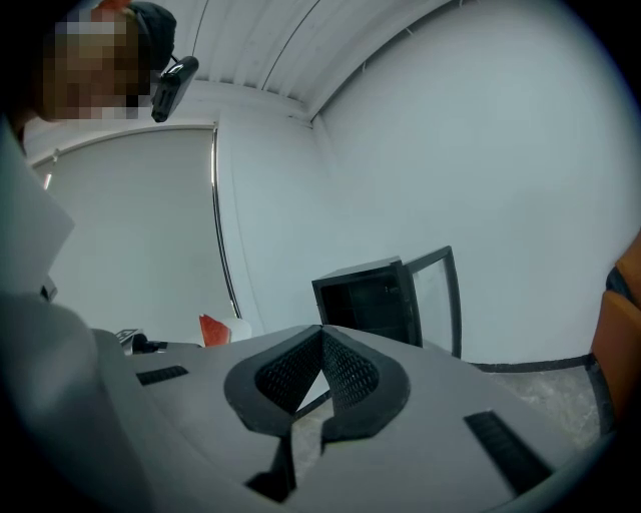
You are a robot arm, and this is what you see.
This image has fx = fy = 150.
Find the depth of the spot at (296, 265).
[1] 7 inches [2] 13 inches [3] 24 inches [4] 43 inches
4
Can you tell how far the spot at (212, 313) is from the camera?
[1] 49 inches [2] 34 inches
2
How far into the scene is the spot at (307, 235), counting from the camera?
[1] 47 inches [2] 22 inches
1
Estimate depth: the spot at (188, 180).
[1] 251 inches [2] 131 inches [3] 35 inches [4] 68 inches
3
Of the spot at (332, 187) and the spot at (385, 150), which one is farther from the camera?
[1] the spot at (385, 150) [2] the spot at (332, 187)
2
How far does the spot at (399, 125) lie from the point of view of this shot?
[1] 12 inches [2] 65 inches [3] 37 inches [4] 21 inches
3
